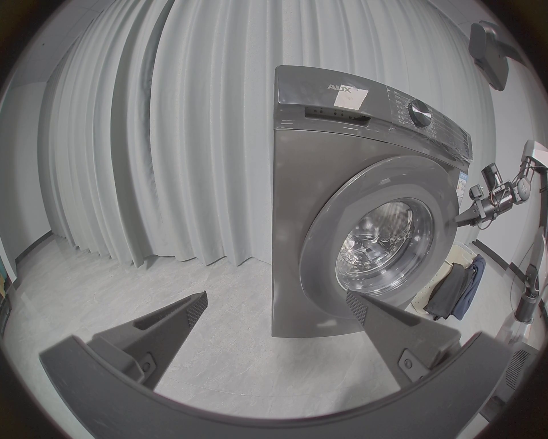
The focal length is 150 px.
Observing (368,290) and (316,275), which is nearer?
(316,275)

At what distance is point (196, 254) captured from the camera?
93.9cm

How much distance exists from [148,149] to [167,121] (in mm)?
188

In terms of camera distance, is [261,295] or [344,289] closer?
[344,289]

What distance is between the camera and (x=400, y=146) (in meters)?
0.215

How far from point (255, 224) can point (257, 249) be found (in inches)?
6.73

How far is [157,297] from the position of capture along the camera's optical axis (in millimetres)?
631

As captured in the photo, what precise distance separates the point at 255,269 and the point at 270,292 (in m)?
0.208

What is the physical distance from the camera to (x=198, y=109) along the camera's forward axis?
62.7 centimetres

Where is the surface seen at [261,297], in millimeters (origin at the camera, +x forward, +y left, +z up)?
(713, 60, -408)

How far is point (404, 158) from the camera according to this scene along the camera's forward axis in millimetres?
198

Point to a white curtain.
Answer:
(142, 143)

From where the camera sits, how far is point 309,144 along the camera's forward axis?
23.2 centimetres

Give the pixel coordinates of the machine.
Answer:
(388, 239)

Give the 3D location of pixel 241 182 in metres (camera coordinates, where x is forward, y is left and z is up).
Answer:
(0.795, 0.174, 0.202)

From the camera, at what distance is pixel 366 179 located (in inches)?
8.73

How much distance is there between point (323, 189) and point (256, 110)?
0.631 metres

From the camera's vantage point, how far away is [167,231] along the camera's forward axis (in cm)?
83.5

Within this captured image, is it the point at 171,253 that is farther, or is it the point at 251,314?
the point at 171,253
